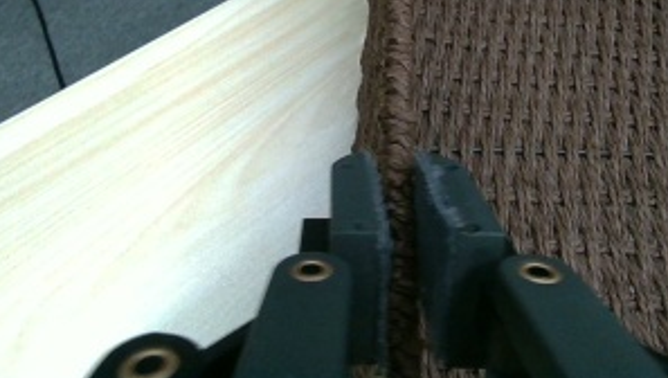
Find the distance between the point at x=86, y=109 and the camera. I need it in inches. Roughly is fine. Roughly 11in from the viewpoint.
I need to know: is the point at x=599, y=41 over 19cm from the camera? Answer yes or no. Yes
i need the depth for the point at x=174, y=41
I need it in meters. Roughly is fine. I'd say 0.29m.
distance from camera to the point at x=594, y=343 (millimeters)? Around 57mm.
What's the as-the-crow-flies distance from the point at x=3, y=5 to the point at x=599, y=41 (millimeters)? approx 1455mm
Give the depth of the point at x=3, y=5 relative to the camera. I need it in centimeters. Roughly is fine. It's 125cm away.
